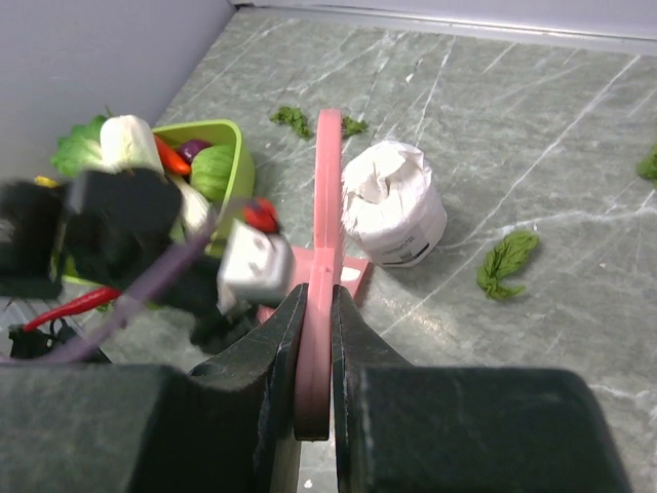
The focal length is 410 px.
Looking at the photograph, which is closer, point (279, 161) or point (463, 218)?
point (463, 218)

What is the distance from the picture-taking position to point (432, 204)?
43.0 cm

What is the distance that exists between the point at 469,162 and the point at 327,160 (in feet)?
1.345

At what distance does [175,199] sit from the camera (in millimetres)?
280

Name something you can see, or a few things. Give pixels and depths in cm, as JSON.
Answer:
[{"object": "pink brush", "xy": [329, 185], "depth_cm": 15.6}]

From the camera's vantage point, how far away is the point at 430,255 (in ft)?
1.618

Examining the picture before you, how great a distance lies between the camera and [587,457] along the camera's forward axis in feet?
0.099

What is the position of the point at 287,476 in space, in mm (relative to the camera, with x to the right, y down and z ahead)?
(-9, 45, 79)

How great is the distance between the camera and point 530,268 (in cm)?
44.1

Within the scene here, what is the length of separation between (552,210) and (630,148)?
109 millimetres

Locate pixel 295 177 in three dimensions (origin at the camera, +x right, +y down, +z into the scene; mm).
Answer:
(-64, -105, 632)

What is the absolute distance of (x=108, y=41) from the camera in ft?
2.510

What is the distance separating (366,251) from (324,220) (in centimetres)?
29.0

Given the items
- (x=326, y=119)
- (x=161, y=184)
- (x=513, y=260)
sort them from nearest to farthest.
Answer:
(x=326, y=119) < (x=161, y=184) < (x=513, y=260)

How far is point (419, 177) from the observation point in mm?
408

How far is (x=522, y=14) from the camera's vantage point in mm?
560

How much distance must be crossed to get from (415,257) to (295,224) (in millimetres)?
199

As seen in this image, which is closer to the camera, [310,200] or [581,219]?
[581,219]
